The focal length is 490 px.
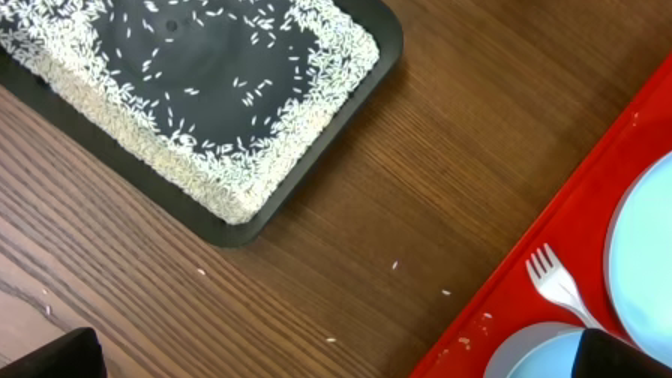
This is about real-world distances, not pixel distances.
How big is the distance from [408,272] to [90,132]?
240 millimetres

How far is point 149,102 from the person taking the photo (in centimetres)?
33.4

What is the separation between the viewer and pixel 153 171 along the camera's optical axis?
33.4 centimetres

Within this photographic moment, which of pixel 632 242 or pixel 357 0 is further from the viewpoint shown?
pixel 632 242

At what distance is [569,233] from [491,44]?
0.502ft

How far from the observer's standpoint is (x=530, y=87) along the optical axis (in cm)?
35.6

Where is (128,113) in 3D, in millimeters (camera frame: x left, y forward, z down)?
(142, 333, -52)

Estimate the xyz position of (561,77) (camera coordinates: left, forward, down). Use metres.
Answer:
(-0.168, 0.357, -0.083)

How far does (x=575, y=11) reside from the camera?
353mm

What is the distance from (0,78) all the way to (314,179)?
0.211 m

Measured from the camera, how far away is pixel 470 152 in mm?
356

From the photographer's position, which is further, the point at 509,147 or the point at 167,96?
the point at 509,147

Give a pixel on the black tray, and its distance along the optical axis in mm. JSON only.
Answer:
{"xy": [314, 158], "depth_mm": 334}

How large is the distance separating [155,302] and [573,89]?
0.343 m

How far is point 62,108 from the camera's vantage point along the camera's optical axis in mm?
320

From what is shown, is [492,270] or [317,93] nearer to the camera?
[317,93]

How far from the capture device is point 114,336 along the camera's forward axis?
13.72 inches

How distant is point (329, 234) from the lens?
0.354 metres
